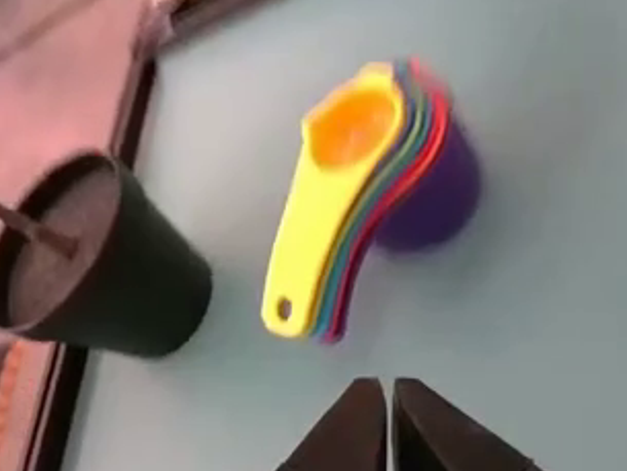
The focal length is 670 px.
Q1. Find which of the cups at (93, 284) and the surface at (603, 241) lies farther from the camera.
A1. the cups at (93, 284)

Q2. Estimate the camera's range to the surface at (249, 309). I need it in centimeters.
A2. 40.5 cm

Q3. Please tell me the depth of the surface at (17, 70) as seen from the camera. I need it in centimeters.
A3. 345.6 cm

